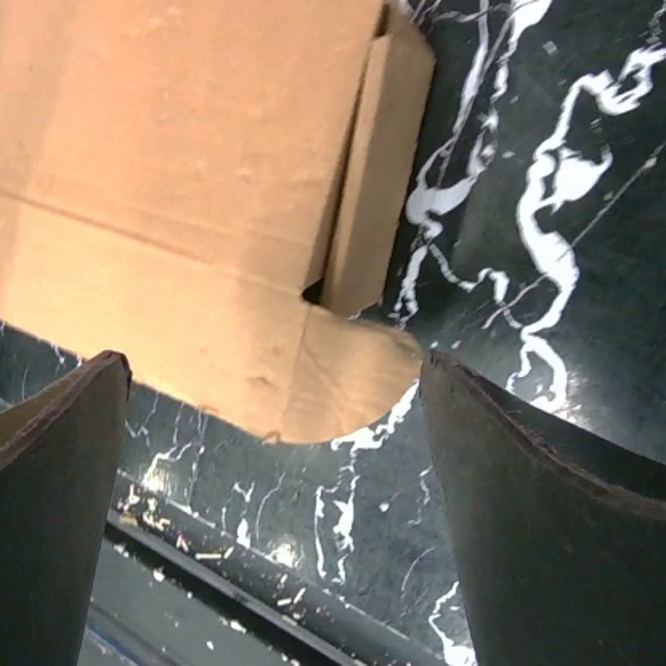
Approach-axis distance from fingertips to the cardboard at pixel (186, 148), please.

9.1 cm

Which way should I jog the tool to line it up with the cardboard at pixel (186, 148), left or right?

left

